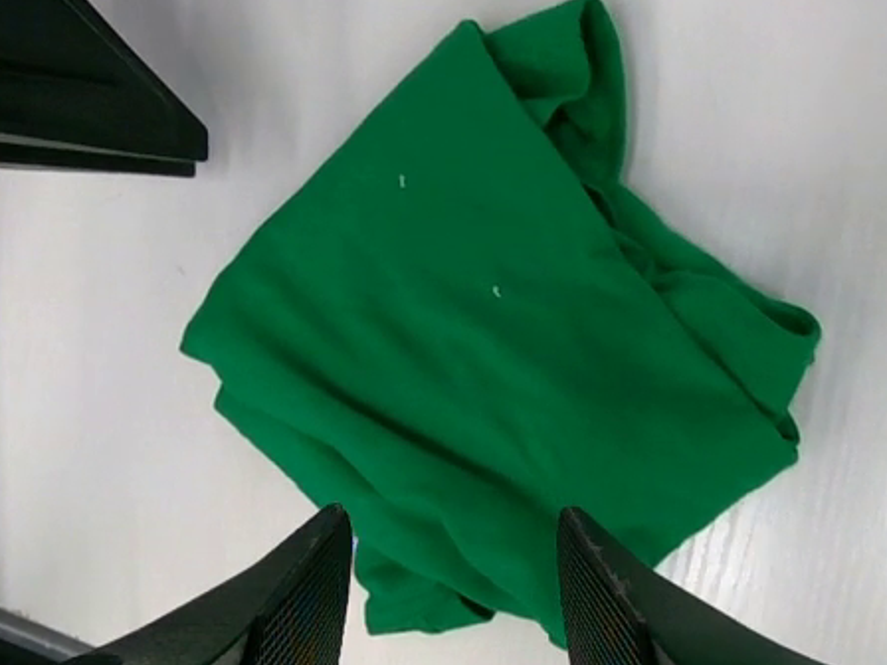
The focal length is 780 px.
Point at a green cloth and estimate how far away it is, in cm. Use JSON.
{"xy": [464, 335], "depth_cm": 27.8}
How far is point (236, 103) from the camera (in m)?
0.345
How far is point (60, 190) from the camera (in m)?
0.392
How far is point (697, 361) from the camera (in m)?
0.253
